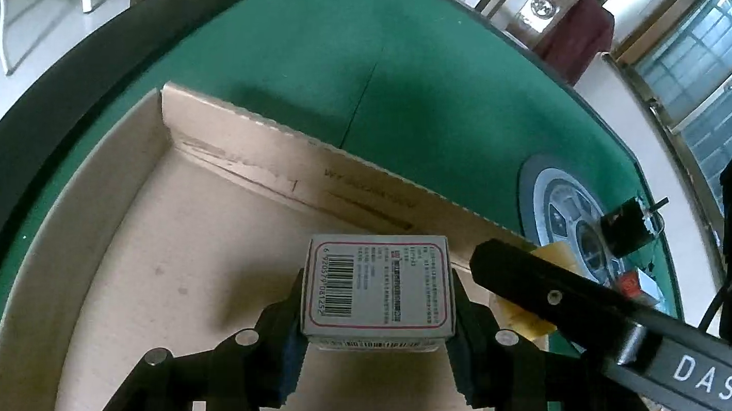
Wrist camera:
- If only the left half of the picture were kept, would the part of the cardboard tray @ (115, 261) be cropped out?
= no
- If I push the cardboard tray @ (115, 261) from its right side, will it move away from the centre or toward the centre of the photo?
= away from the centre
